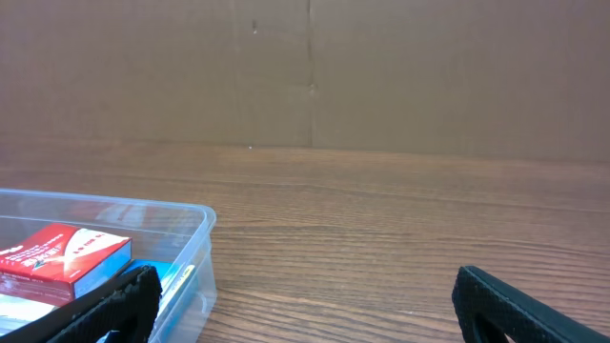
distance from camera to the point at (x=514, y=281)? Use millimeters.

I'd estimate 317mm.

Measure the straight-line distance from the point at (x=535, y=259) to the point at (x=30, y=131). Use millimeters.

The distance is about 1038mm.

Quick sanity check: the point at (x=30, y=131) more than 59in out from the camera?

no

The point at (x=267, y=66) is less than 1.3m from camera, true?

yes

